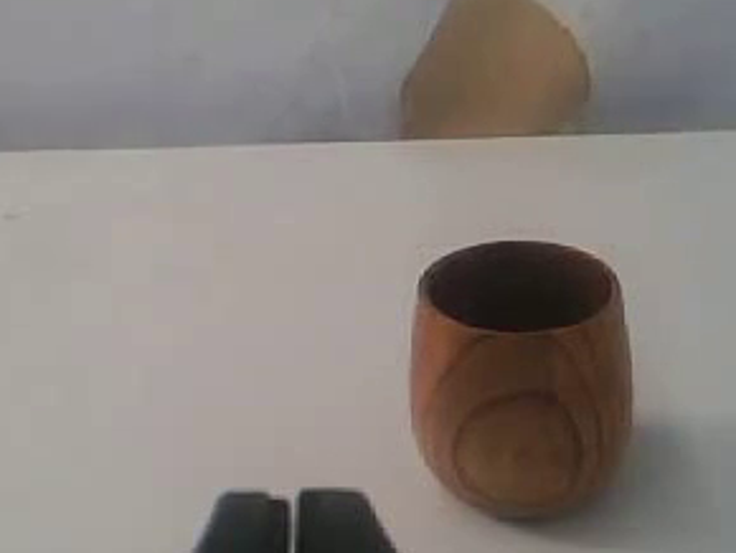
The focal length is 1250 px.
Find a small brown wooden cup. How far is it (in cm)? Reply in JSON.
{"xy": [519, 358], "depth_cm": 39.5}
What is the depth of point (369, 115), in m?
0.820
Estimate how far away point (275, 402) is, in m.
0.510
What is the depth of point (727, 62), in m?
0.771
